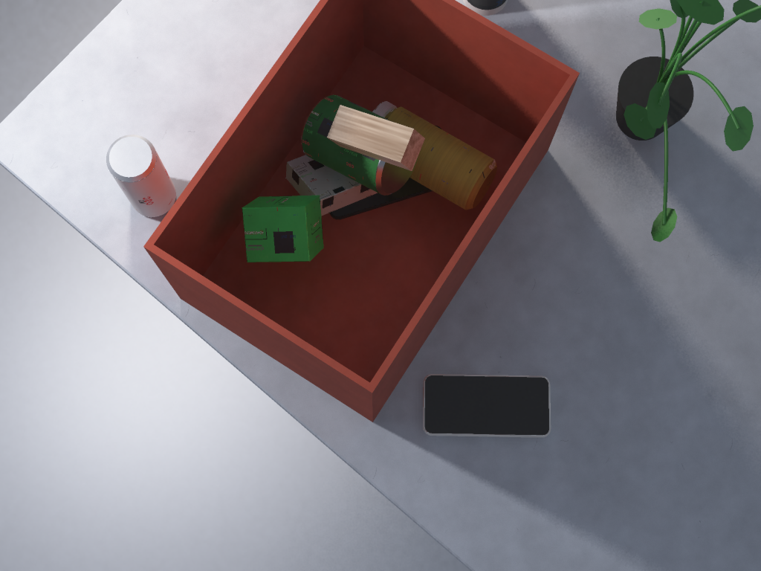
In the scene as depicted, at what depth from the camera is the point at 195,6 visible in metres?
1.42

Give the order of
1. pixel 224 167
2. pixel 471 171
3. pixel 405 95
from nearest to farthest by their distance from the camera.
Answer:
pixel 224 167 → pixel 471 171 → pixel 405 95

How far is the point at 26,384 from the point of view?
2201 mm

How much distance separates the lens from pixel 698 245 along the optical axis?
4.448 feet

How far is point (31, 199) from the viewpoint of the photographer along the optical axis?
2287mm

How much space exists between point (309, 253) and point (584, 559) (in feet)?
1.45

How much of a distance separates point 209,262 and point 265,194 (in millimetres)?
104

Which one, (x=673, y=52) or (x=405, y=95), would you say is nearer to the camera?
(x=673, y=52)

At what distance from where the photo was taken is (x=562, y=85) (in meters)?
1.20

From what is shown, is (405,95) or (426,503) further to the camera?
(405,95)

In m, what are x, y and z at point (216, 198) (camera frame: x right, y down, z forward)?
(-0.170, -0.091, 1.223)

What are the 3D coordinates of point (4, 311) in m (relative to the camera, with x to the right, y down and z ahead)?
(-0.712, 0.050, 2.234)

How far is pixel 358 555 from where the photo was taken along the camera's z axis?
2130mm

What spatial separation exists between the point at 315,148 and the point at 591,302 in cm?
36.0

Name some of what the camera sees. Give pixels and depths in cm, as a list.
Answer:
- jar (445,160): 127.9 cm
- block (376,137): 117.9 cm

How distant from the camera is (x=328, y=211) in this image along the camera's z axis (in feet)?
4.26

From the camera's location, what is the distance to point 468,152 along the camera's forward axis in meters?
1.28

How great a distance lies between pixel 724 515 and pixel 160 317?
1249 millimetres
